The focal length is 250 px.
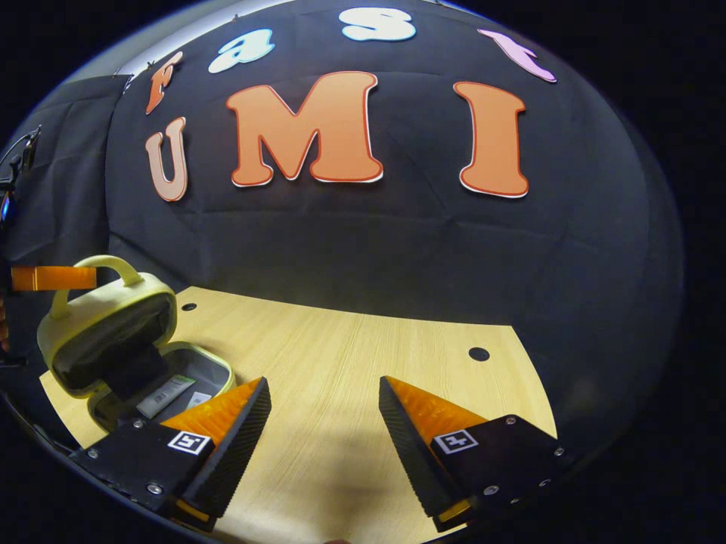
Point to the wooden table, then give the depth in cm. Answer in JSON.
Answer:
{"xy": [350, 347], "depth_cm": 53.8}

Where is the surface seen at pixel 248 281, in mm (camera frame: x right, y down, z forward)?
(-363, 33, 721)

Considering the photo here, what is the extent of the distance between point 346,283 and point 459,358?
35.6 centimetres

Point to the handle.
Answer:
(101, 261)

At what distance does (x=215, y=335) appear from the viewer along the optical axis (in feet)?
1.763

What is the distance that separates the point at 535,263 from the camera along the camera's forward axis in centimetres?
51.2

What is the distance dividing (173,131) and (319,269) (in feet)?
2.370

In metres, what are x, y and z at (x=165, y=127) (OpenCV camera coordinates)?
(-0.634, -0.582, 0.474)

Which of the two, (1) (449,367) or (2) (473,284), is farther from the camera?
(2) (473,284)

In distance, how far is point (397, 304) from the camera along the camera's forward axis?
644mm

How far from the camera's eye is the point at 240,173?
20.95 inches

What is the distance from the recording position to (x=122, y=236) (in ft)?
2.428

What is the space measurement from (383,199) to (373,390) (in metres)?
0.442

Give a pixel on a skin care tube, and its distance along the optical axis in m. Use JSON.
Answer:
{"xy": [164, 387], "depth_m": 0.307}

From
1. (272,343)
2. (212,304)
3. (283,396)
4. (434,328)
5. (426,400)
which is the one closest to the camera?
(426,400)

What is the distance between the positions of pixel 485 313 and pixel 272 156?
71.0 centimetres

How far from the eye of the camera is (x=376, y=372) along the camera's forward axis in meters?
0.460

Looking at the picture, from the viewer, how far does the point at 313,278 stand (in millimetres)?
657

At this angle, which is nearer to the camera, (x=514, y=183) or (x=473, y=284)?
(x=514, y=183)

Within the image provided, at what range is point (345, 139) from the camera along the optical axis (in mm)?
454
